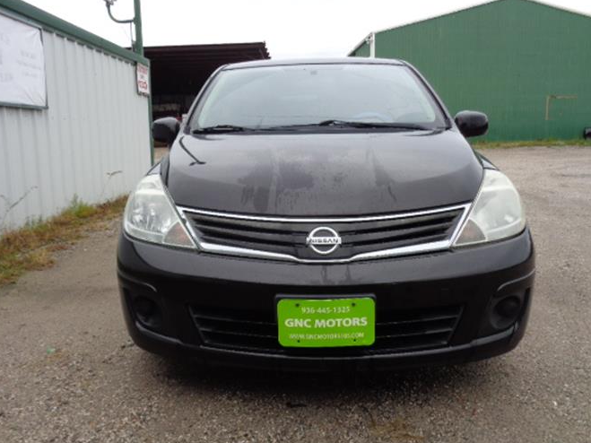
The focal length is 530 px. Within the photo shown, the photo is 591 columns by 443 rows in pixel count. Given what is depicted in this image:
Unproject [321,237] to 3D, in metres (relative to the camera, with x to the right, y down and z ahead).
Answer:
(0.09, 0.05, 1.82)

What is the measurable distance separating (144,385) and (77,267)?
2.13 metres

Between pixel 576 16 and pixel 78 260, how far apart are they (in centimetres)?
2206

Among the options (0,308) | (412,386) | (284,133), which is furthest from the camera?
(0,308)

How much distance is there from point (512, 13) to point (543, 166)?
36.5 feet

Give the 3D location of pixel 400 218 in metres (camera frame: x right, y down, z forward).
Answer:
(0.37, -0.01, 1.87)

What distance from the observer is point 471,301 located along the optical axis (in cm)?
183

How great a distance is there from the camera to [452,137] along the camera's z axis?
2.49 meters

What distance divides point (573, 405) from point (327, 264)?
3.68ft

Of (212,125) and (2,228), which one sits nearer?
(212,125)

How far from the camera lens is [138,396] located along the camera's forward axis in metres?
2.08

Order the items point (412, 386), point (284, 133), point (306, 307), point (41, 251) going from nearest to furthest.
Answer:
point (306, 307) < point (412, 386) < point (284, 133) < point (41, 251)

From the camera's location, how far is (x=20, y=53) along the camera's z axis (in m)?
4.76

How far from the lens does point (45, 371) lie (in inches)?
90.7

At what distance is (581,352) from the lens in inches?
98.9

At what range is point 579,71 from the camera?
68.1 ft

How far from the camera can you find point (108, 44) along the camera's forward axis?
674 cm

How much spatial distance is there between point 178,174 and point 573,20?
22712 millimetres

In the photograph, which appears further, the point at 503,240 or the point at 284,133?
the point at 284,133

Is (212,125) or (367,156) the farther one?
(212,125)

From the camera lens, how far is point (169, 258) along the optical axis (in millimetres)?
1878

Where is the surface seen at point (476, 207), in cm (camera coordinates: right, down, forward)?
(67, -5, 199)

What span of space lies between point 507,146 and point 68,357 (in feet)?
63.3
